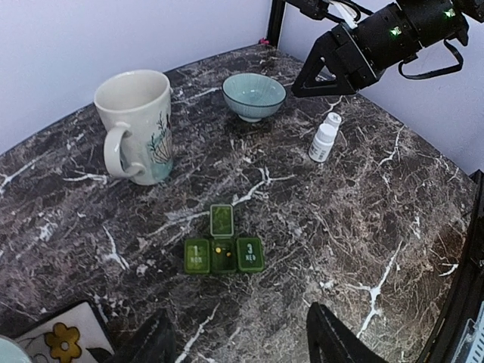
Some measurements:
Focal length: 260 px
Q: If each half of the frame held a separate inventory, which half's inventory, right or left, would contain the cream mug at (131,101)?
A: left
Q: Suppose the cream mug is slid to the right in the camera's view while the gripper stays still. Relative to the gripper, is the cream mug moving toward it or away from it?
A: toward it
